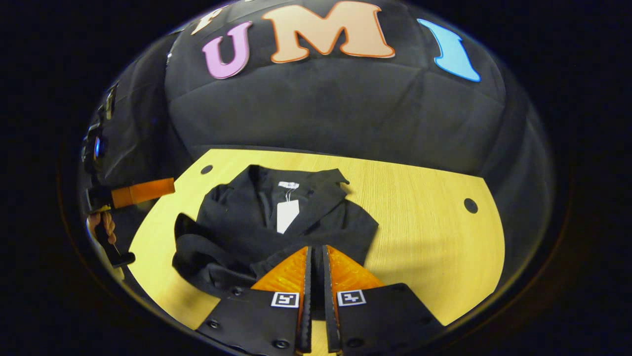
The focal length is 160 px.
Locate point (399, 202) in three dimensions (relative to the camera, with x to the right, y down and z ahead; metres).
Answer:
(0.188, 0.021, 0.316)

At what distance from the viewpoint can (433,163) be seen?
471 mm

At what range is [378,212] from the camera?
0.307m

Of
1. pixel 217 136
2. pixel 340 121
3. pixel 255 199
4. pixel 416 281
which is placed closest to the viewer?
pixel 416 281

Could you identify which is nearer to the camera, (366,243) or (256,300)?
(256,300)

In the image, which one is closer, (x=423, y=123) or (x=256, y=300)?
(x=256, y=300)

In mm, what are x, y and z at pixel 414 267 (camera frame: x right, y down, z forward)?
(172, 141, 208)

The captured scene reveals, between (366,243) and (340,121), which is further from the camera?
(340,121)

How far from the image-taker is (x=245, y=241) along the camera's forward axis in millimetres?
279

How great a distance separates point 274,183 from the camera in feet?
1.290

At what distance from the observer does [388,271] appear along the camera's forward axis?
0.704 ft

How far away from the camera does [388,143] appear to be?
0.487 metres

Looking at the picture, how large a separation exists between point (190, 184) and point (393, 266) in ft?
2.088

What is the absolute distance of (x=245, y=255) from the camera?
255mm

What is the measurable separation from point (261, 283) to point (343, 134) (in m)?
0.536

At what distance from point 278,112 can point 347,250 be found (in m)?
0.526

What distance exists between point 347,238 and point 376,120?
16.48 inches

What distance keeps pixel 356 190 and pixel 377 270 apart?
205 millimetres

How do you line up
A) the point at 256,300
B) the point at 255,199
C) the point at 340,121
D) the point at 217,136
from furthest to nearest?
the point at 217,136 → the point at 340,121 → the point at 255,199 → the point at 256,300

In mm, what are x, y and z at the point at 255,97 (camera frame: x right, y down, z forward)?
(-201, -386, 459)

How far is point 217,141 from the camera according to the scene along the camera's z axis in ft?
2.244

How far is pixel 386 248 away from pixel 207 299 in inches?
13.60

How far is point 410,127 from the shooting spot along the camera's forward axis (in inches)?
16.52
